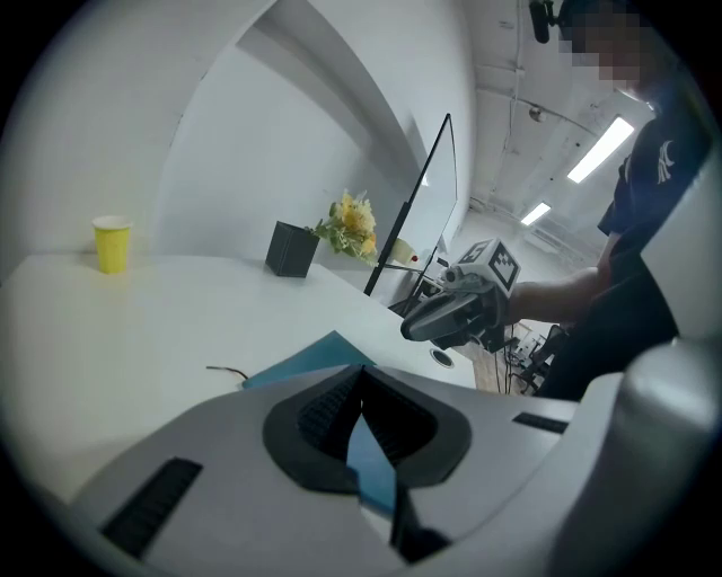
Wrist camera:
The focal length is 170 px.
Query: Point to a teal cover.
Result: 304,362
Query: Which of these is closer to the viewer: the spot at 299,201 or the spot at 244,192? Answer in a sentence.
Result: It looks like the spot at 244,192 is nearer.
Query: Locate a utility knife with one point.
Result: This image doesn't seem to have a utility knife in it.
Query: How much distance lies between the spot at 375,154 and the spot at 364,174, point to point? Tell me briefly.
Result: Around 5.1 inches.
